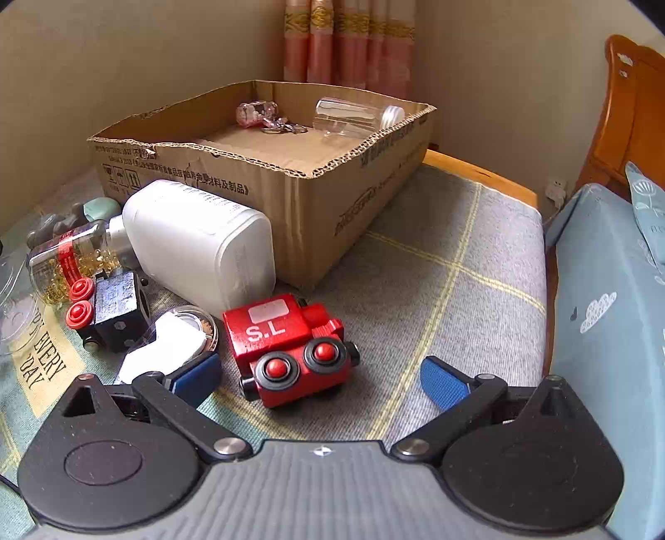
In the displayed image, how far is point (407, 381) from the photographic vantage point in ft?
0.49

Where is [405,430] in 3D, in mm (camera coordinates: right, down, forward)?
(39, 68, 130)

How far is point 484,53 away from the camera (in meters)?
0.79

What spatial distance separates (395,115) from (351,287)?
0.19m

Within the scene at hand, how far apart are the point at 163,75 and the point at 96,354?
484 mm

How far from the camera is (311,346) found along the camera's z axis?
0.417ft

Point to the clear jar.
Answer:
[11, 299]

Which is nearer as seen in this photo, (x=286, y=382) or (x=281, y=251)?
(x=286, y=382)

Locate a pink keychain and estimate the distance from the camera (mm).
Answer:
(258,114), 346 mm

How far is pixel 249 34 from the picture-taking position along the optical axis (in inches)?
19.19

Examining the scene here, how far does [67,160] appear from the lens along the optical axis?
31.4 cm

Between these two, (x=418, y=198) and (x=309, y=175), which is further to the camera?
(x=418, y=198)

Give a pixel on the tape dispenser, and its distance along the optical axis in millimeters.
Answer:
(175, 341), 135 millimeters

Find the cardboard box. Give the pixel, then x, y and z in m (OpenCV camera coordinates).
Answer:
[308, 207], at (-0.006, -0.035, 0.139)

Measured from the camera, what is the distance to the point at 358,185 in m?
0.17

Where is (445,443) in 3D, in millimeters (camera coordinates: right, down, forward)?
(27, 34, 57)

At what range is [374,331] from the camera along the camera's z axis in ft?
0.56

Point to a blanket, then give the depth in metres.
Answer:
(416, 282), 0.198 metres

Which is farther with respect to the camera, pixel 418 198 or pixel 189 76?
pixel 189 76

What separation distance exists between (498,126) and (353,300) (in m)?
1.20

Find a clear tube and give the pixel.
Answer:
(358, 116)

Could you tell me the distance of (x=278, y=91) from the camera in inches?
13.83

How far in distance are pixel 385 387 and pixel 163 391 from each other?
0.11m
